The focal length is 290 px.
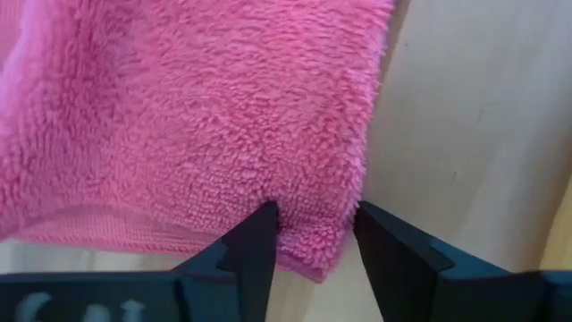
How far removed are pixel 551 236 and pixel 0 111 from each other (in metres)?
0.183

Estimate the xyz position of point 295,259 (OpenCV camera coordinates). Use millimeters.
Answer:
(2, 33, 99)

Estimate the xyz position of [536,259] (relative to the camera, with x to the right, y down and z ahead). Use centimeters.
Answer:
(8.2, 3.2, 9.5)

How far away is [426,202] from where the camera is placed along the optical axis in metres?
0.094

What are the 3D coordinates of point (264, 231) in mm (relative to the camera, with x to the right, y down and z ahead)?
(-7, 19, 81)

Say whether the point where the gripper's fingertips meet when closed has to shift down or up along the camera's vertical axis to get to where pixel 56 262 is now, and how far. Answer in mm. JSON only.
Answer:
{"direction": "down", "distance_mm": 22}

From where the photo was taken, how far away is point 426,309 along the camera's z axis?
6.1 centimetres

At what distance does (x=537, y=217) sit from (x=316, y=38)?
0.296ft

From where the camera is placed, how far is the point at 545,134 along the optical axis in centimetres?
8.6

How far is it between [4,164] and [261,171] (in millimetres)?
85

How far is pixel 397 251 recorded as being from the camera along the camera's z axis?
73 millimetres

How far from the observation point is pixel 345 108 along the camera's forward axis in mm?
90

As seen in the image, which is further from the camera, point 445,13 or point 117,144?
point 117,144

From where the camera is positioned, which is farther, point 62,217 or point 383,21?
point 62,217

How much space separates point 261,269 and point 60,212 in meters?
0.084

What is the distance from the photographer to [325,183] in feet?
0.311

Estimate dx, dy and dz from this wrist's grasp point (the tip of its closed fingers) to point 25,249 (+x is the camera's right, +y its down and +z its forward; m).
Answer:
(-0.118, 0.016, 0.008)

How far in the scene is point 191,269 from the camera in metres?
0.058

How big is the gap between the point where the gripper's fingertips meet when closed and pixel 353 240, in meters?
0.017

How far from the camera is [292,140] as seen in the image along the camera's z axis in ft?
0.313

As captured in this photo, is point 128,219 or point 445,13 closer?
point 445,13

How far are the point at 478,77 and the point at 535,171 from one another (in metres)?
0.035

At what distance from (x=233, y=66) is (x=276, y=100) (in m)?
0.018

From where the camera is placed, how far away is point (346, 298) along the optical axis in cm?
10.5

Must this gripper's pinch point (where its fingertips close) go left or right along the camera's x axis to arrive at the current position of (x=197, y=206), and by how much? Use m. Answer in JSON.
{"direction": "left", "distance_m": 0.042}
